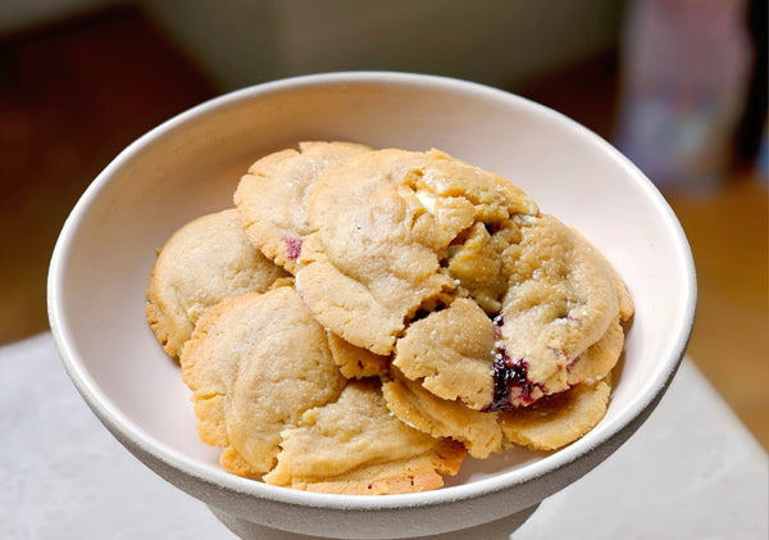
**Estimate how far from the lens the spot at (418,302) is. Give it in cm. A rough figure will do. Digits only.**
38

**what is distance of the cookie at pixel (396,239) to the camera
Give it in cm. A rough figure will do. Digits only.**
39

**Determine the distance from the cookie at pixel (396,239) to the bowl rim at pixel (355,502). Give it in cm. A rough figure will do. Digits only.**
8

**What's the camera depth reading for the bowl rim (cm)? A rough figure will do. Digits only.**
35

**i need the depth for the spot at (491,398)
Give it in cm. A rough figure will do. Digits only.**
38

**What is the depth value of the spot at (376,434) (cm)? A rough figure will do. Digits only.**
39

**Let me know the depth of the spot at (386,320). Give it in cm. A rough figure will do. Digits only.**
38

